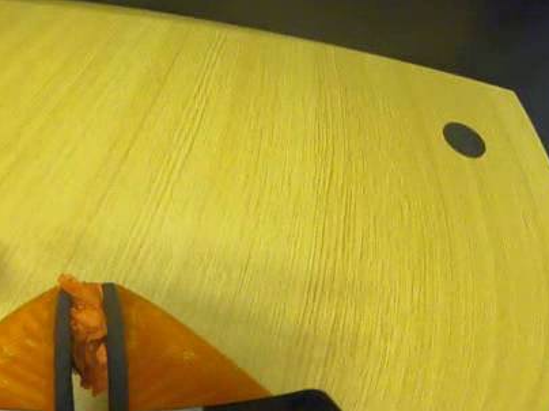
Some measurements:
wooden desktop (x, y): 303,152
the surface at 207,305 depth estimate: 0.265 metres.
